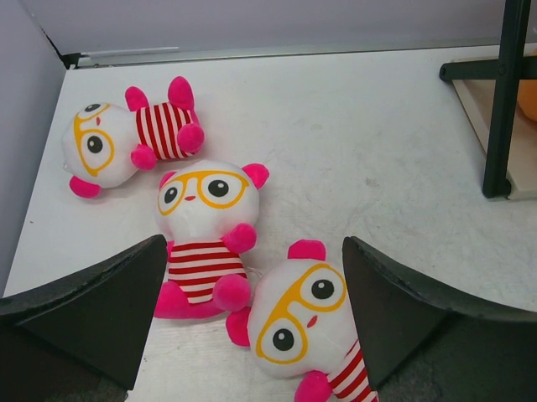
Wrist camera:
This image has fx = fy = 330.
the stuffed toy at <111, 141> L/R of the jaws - Left
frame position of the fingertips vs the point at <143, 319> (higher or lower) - Higher
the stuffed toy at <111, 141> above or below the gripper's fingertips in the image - Above
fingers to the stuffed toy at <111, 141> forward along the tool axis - 0.235 meters
